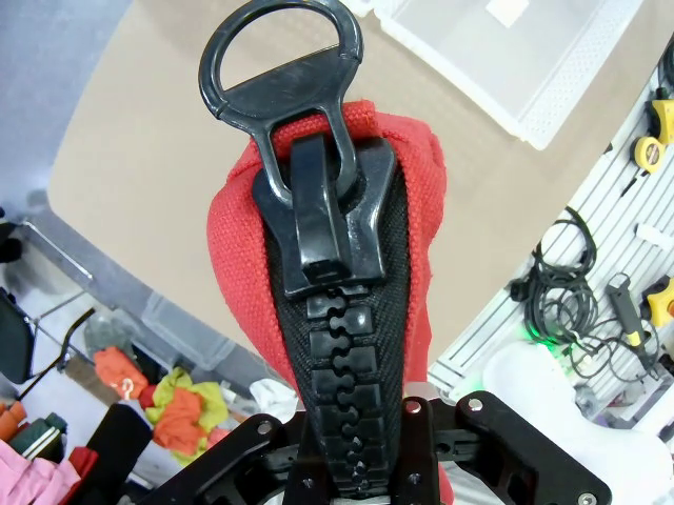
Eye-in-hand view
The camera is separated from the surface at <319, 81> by 0.083 m.
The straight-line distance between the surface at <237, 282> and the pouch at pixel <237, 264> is 0.004 m.
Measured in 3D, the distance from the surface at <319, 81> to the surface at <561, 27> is 0.455 m.
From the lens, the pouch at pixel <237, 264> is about 0.085 m away.
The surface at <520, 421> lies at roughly 0.091 m from the camera.
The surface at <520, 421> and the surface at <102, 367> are 1.733 m apart.
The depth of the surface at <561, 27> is 0.351 m.
